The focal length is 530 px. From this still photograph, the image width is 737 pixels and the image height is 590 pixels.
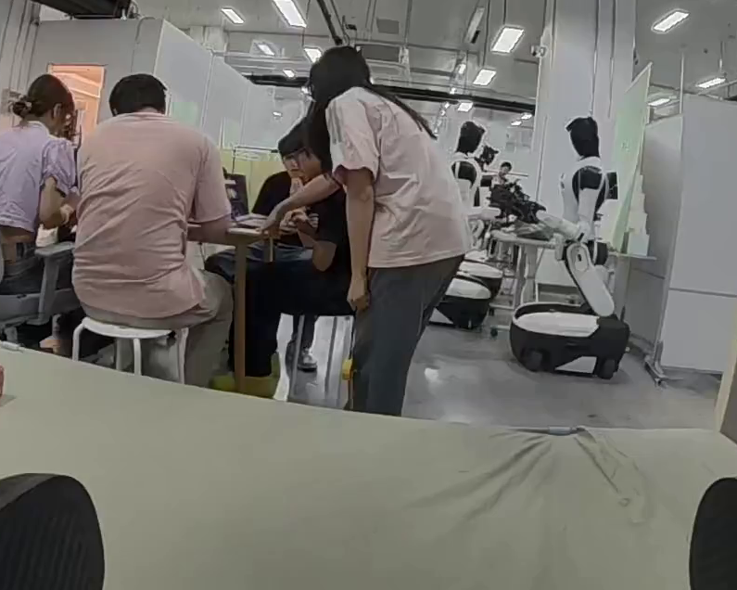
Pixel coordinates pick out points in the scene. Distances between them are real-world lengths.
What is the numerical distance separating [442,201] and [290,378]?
150.7cm

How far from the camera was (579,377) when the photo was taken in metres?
3.005

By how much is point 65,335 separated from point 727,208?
348.9 cm

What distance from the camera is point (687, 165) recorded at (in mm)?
2691

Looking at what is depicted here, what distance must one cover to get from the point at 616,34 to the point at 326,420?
201.68 inches

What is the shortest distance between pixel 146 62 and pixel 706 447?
21.163 ft

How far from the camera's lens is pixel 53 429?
32.66 inches

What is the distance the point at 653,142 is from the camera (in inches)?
124.34

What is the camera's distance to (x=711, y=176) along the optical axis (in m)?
2.653

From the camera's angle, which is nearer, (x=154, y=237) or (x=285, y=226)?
(x=154, y=237)

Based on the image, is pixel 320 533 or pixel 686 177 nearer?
pixel 320 533

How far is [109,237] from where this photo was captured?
1.494 metres

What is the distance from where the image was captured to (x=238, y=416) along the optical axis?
1.034m

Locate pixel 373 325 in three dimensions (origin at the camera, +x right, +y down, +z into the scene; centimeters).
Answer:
(1.3, 9.0, 157.0)

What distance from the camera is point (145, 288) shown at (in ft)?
5.071

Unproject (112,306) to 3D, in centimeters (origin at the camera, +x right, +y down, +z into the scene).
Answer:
(-80.5, 5.4, 154.9)

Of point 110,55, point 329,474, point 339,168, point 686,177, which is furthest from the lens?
point 110,55

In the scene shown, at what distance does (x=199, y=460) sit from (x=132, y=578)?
0.305 metres

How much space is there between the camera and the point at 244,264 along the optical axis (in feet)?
6.726

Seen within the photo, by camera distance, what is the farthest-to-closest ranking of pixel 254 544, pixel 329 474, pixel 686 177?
1. pixel 686 177
2. pixel 329 474
3. pixel 254 544

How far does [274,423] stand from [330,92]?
1.032 m

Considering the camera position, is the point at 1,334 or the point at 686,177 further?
the point at 686,177

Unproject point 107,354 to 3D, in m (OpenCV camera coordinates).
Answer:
(-0.913, 0.229, 1.714)
